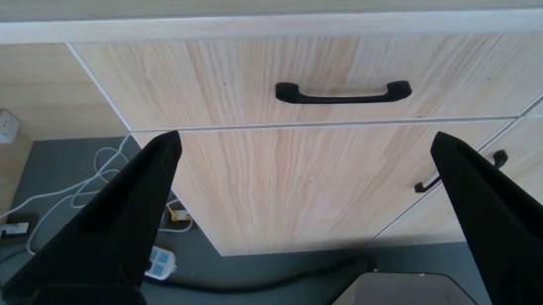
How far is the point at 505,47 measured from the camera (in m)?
0.27

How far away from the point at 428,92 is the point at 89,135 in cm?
109.3

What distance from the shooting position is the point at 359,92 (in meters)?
0.31

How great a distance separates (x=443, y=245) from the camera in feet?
3.27

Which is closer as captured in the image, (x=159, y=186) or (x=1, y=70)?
(x=159, y=186)

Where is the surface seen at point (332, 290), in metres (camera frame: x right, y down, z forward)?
(0.180, 0.400, 0.944)

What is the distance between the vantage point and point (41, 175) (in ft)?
3.50

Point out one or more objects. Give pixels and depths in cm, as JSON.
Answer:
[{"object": "drawer", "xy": [305, 184], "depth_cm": 50.8}, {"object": "black handle", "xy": [343, 99], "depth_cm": 29.5}]

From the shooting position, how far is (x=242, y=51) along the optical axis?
10.24 inches

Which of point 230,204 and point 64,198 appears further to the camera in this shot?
point 64,198

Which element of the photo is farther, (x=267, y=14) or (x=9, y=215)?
(x=9, y=215)

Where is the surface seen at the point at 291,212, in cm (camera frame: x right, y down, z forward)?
(4.1, 11.3, 61.9)

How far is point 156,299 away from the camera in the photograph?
3.051 ft

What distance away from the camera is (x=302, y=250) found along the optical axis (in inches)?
36.41

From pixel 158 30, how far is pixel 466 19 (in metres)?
0.23

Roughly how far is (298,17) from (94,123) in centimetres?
100.1

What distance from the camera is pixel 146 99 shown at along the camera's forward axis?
0.31 m

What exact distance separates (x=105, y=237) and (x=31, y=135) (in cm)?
125.1
